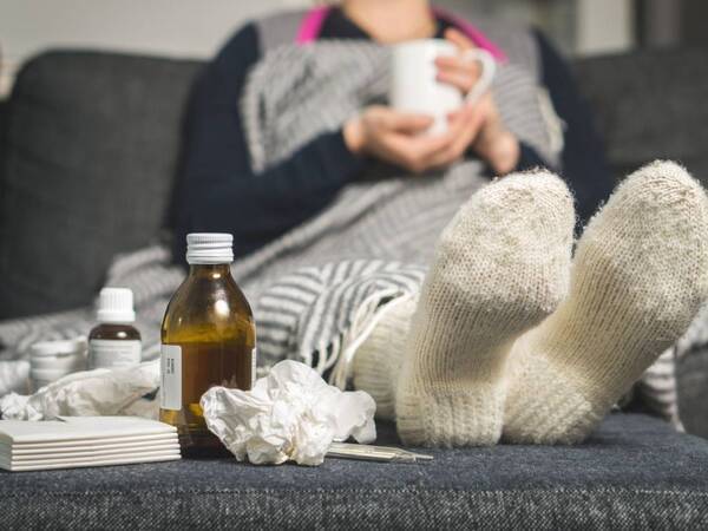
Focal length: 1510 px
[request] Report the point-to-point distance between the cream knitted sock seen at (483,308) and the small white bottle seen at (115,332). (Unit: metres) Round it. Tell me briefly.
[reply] Roughly 0.3m.
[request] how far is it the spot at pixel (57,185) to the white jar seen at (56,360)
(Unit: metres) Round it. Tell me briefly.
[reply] Approximately 0.7m.
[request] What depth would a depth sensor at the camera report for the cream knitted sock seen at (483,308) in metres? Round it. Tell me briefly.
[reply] Looks like 1.1m.
